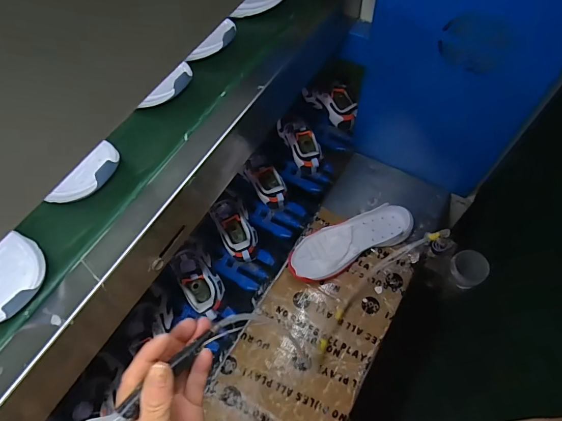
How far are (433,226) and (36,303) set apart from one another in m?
0.668

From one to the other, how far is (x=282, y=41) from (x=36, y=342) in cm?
44.4

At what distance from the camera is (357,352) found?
2.061 ft

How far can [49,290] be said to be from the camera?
343mm

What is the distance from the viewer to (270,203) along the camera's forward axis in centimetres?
78.0

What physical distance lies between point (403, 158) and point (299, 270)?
0.341 m

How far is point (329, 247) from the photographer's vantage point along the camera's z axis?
703 millimetres

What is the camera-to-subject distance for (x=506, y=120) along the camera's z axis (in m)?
0.562

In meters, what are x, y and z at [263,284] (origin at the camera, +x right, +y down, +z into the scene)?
(-0.035, 0.151, 0.725)

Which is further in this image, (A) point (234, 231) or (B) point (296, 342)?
(A) point (234, 231)

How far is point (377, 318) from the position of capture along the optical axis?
0.654 metres

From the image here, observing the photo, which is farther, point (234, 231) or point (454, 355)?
point (454, 355)

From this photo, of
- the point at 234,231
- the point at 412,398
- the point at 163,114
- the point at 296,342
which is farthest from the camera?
the point at 412,398

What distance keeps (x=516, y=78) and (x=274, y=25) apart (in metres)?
0.356

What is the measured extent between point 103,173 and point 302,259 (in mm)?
417

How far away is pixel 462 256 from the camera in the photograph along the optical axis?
2.365ft

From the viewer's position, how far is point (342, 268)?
2.256ft

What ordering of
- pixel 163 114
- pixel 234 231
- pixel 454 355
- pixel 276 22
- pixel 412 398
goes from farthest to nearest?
pixel 412 398, pixel 454 355, pixel 234 231, pixel 276 22, pixel 163 114

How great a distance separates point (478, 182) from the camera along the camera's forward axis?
2.275ft

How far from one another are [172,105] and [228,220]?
1.017 feet

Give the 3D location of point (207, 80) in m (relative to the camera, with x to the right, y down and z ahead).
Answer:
(-0.092, -0.164, 0.447)

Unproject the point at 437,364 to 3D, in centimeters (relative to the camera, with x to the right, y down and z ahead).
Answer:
(56.2, 55.5, 128.0)

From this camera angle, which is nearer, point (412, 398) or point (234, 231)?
point (234, 231)
